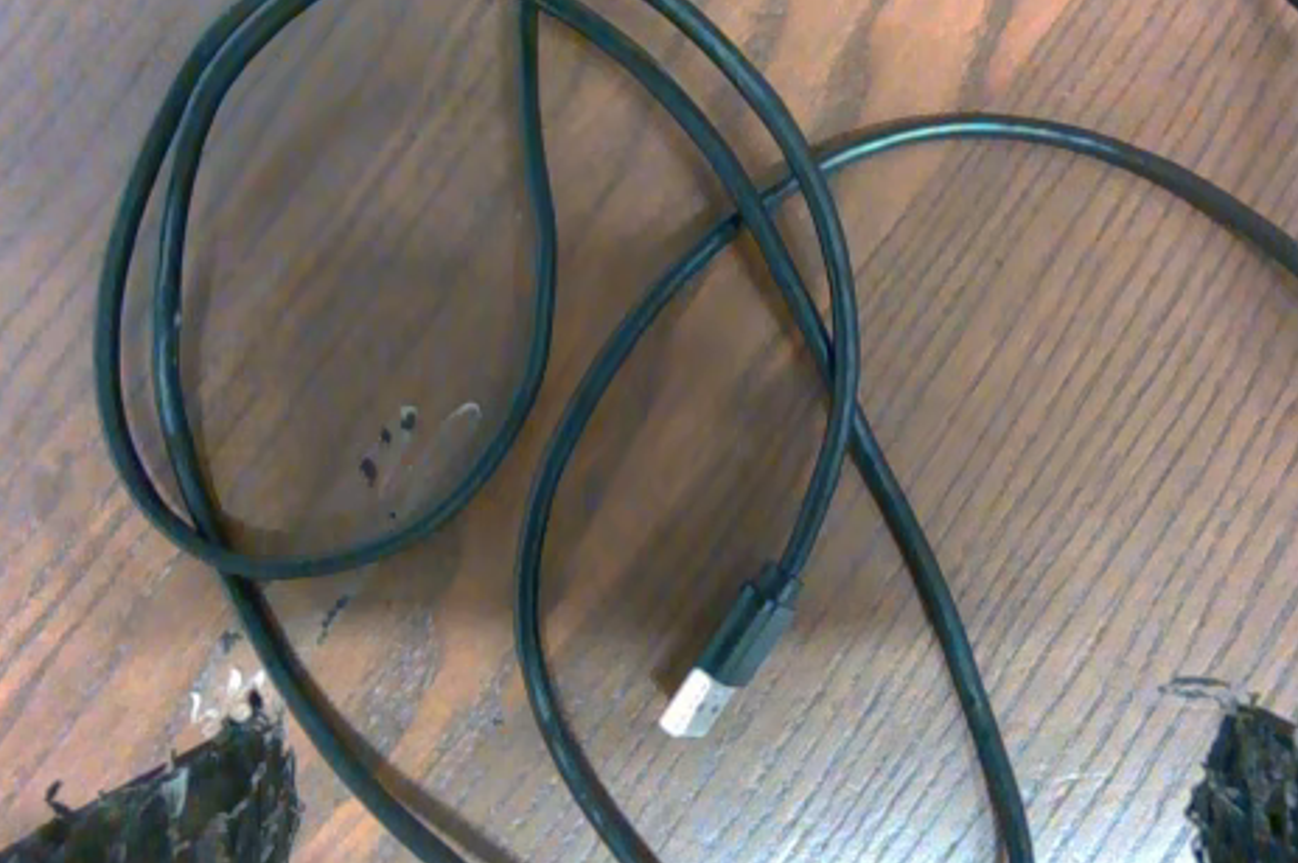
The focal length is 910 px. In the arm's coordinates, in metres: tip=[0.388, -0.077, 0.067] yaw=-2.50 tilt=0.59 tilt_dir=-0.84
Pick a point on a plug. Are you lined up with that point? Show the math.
Plug: pixel (758, 617)
Spot straight below the gripper: (752, 723)
Error right in the image ≈ 0.001 m
Error up in the image ≈ 0.019 m
Image right, in the arm's axes = (cos(yaw), sin(yaw)) = (cos(-2.50), sin(-2.50)) = (-0.801, -0.598)
Image up, in the arm's axes = (-sin(yaw), cos(yaw)) = (0.598, -0.801)
Move = error right × image right + error up × image up = 0.001 × (-0.801, -0.598) + 0.019 × (0.598, -0.801) = (0.011, -0.016) m
Goal = tip + move = (0.388, -0.077) + (0.011, -0.016) = (0.399, -0.093) m
Length of the move = √(0.011² + (-0.016)²) = 0.019 m
Lined up (within 0.02 m)? 0.019 < 0.02, so yes
